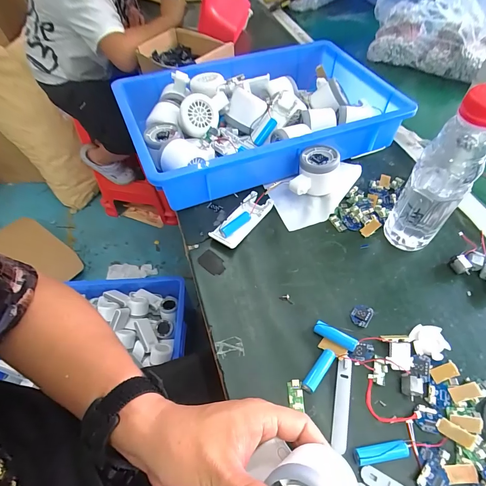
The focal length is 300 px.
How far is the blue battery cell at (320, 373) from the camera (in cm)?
31.7
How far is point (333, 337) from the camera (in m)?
0.333
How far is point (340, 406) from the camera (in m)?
0.303
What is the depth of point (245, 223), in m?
0.422
